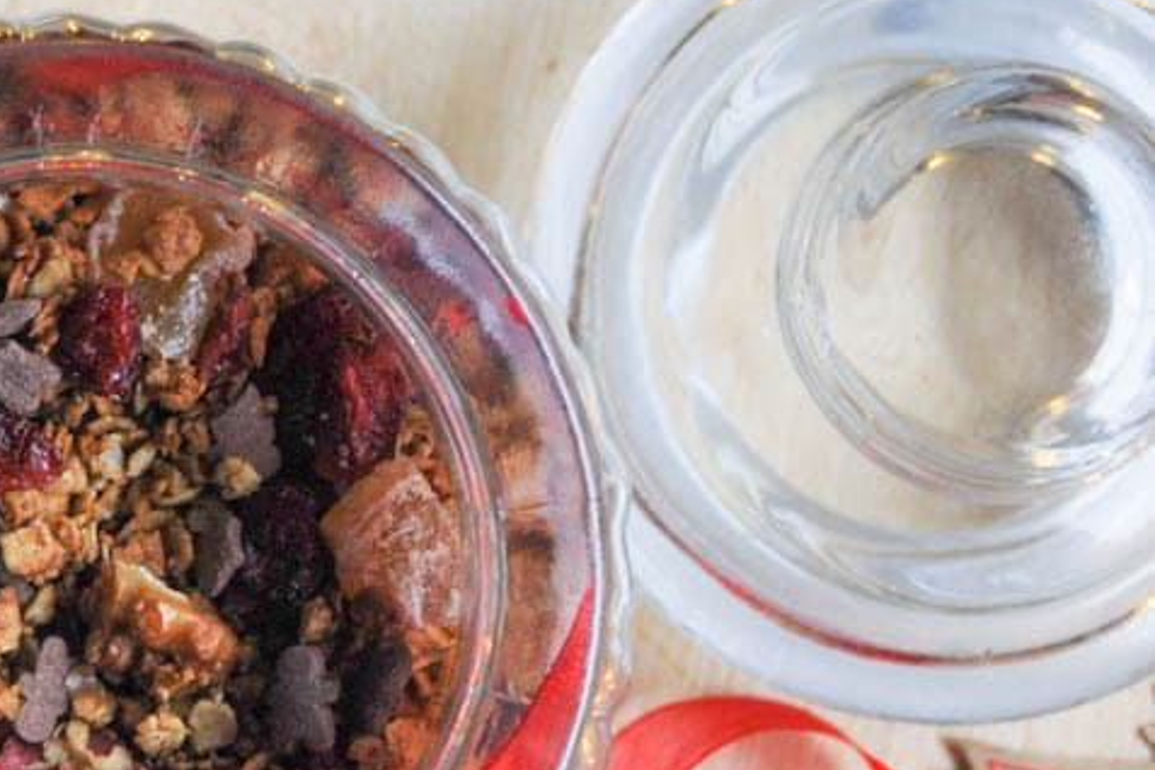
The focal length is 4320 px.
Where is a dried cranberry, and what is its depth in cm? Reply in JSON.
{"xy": [332, 388], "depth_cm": 42.4}
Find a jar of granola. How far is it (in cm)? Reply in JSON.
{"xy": [69, 570], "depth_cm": 42.7}
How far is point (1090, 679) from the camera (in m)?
0.45
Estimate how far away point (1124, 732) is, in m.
0.46
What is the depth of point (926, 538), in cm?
46.0
